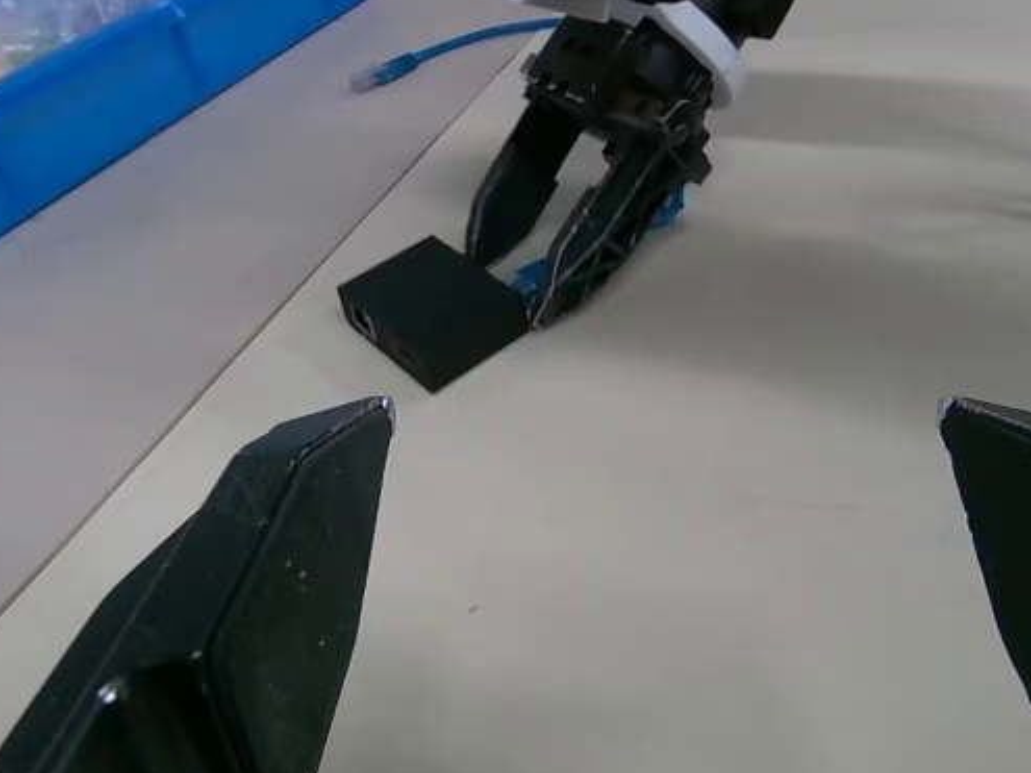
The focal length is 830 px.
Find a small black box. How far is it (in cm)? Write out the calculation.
Location: (428, 305)
Opposite edges: (377, 346), (489, 273)
Span in the image = √((489 − 377)² + (346 − 273)²) = 134 px
Actual span ≈ 4.6 cm
Distance = focal length × actual span ÷ span in the image = 830 × 4.6 ÷ 134 = 28.5 cm
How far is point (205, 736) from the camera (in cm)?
6.0
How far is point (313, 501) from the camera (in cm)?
7.5
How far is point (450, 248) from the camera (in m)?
0.304
